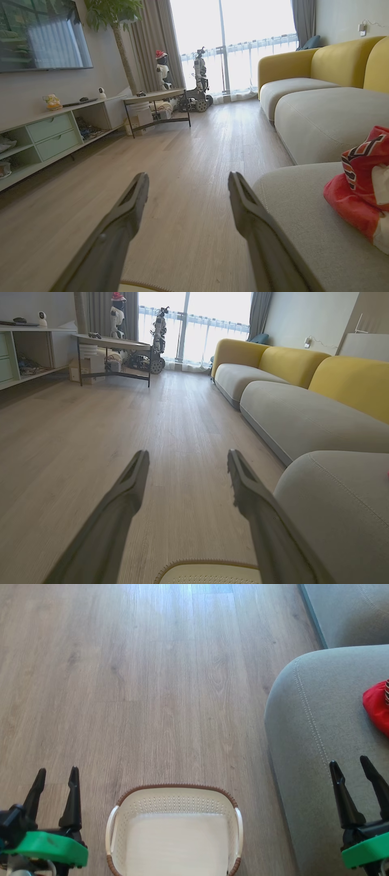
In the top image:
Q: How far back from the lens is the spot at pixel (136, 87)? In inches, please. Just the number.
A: 120.8
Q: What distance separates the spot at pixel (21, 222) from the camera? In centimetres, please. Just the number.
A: 108.6
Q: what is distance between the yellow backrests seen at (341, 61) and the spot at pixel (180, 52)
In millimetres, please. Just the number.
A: 2775
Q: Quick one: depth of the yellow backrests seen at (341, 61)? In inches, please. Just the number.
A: 68.1
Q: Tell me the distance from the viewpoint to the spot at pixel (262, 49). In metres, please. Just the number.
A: 3.613
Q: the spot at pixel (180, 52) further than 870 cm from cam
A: no
